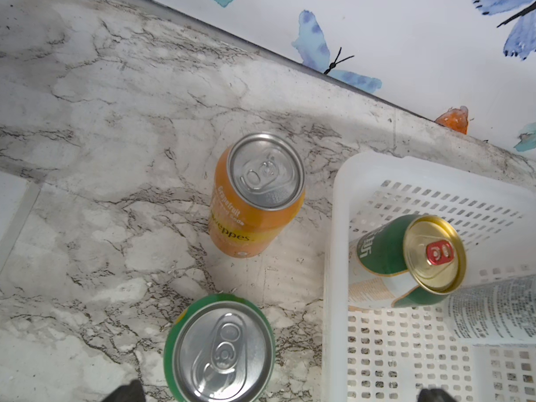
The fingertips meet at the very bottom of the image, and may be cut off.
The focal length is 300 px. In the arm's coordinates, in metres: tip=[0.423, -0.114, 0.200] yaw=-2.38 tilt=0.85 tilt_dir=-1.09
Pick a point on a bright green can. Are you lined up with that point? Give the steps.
Bright green can: at (219, 354)
Spot straight below the gripper: (240, 377)
Gap right in the picture ~ -0.012 m
Gap up in the picture ~ 0.011 m
Picture right, in the arm's axes = (cos(yaw), sin(yaw)) = (cos(-2.38), sin(-2.38)) = (-0.724, -0.690)
Picture up, in the arm's axes = (-sin(yaw), cos(yaw)) = (0.690, -0.724)
Move = gap right * picture right + gap up * picture up = -0.012 * (-0.724, -0.690) + 0.011 * (0.690, -0.724) = (0.016, 0.000) m
Goal = tip + move = (0.423, -0.114) + (0.016, 0.000) = (0.439, -0.114) m
Distance to move = sqrt(0.016**2 + 0.000**2) = 0.016 m
Lined up (within 0.02 m)? 0.016 < 0.02, so yes
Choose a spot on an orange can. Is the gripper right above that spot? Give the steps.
Orange can: at (255, 193)
Spot straight below the gripper: (240, 377)
Gap right in the picture ~ 0.005 m
Gap up in the picture ~ 0.101 m
Picture right, in the arm's axes = (cos(yaw), sin(yaw)) = (cos(-2.38), sin(-2.38)) = (-0.724, -0.690)
Picture up, in the arm's axes = (-sin(yaw), cos(yaw)) = (0.690, -0.724)
Move = gap right * picture right + gap up * picture up = 0.005 * (-0.724, -0.690) + 0.101 * (0.690, -0.724) = (0.066, -0.077) m
Goal = tip + move = (0.423, -0.114) + (0.066, -0.077) = (0.489, -0.191) m
Distance to move = sqrt(0.066**2 + (-0.077)**2) = 0.101 m
Lined up (within 0.02 m)? 0.101 >= 0.02, so no
